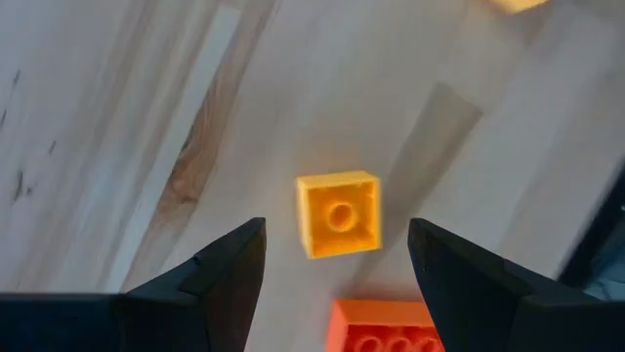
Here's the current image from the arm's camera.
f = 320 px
Based on this photo, what's the distance between the spot at column 468, row 85 and the spot at column 414, row 262? [m]
=> 0.102 m
From the camera's point of view, is the spot at column 399, row 63 more than 0.32 m away? Reply YES or NO.
=> NO
How far into the scene is the spot at column 406, row 78, counting from the camera? [m]
=> 0.150 m
How distant is the spot at column 399, row 63 from the spot at column 406, row 78? [m]
=> 0.008 m
Which one's nearer, the spot at column 382, row 160 or the spot at column 580, row 242?
=> the spot at column 382, row 160
